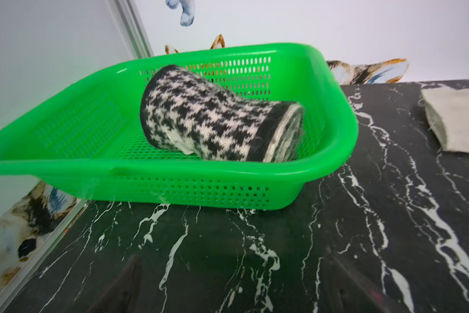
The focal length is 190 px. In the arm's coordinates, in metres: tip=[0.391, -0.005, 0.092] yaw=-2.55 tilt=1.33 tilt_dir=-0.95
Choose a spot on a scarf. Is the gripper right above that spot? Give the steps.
Scarf: at (214, 121)
Going straight down, the gripper lands at: (248, 306)
Offset right in the picture ≈ -0.021 m
Offset up in the picture ≈ 0.128 m
Picture right, in the arm's axes = (cos(yaw), sin(yaw)) = (cos(-2.55), sin(-2.55)) = (-0.830, -0.558)
Picture up, in the arm's axes = (-sin(yaw), cos(yaw)) = (0.558, -0.830)
Move = offset right × picture right + offset up × picture up = -0.021 × (-0.830, -0.558) + 0.128 × (0.558, -0.830) = (0.089, -0.095) m
Target = tip + move = (0.391, -0.005) + (0.089, -0.095) = (0.480, -0.100) m
Length of the move = √(0.089² + (-0.095)²) = 0.130 m
Lined up (within 0.02 m)? 0.130 ≥ 0.02, so no
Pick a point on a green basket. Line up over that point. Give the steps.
Green basket: at (76, 132)
Going straight down, the gripper lands at: (248, 306)
Offset right in the picture ≈ -0.240 m
Offset up in the picture ≈ 0.193 m
Picture right, in the arm's axes = (cos(yaw), sin(yaw)) = (cos(-2.55), sin(-2.55)) = (-0.830, -0.558)
Picture up, in the arm's axes = (-sin(yaw), cos(yaw)) = (0.558, -0.830)
Move = offset right × picture right + offset up × picture up = -0.240 × (-0.830, -0.558) + 0.193 × (0.558, -0.830) = (0.307, -0.026) m
Target = tip + move = (0.391, -0.005) + (0.307, -0.026) = (0.698, -0.031) m
Length of the move = √(0.307² + (-0.026)²) = 0.308 m
Lined up already (within 0.02 m)? 0.308 ≥ 0.02, so no
